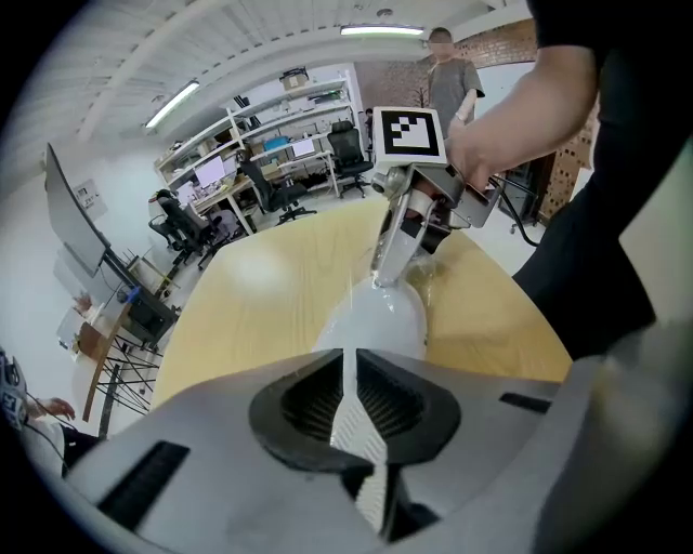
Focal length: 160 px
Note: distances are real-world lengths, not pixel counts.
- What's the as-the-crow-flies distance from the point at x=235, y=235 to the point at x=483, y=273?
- That's roughly 9.6 feet.
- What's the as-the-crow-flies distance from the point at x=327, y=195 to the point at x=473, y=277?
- That's roughly 9.6 feet.
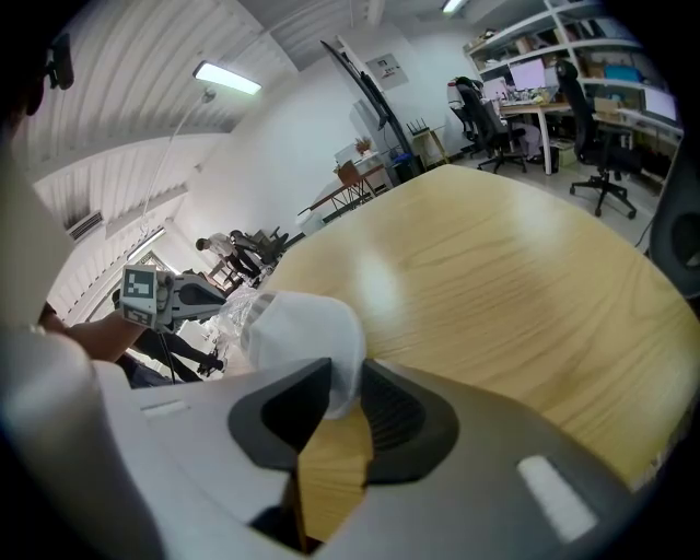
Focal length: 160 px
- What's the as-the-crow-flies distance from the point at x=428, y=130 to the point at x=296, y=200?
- That's roughly 8.6 feet.
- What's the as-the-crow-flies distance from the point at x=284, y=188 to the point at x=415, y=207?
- That's roughly 11.1 feet.
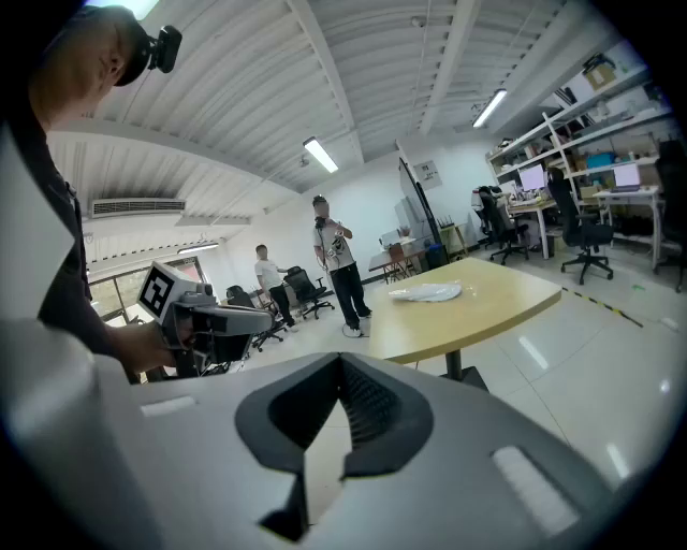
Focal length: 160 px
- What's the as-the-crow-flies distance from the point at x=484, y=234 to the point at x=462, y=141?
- That's roughly 7.3 feet.
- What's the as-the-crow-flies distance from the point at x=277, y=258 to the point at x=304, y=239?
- That's roughly 3.2 feet.
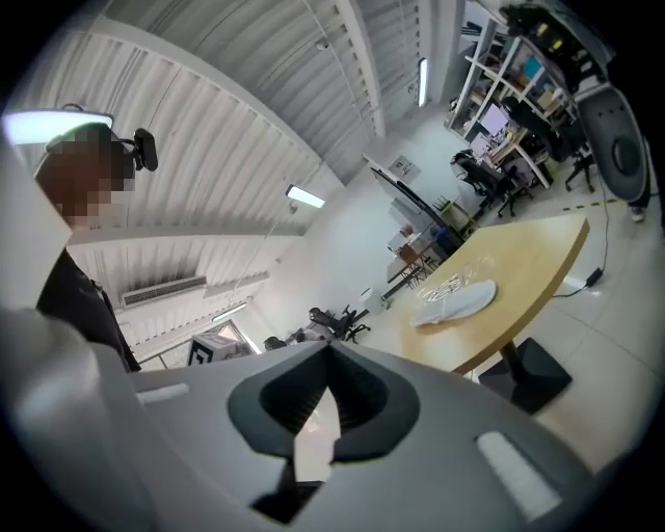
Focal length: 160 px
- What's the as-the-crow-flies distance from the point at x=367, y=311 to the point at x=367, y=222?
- That's roughly 7.1 feet.
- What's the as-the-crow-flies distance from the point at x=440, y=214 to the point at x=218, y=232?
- That's roughly 13.3 feet.
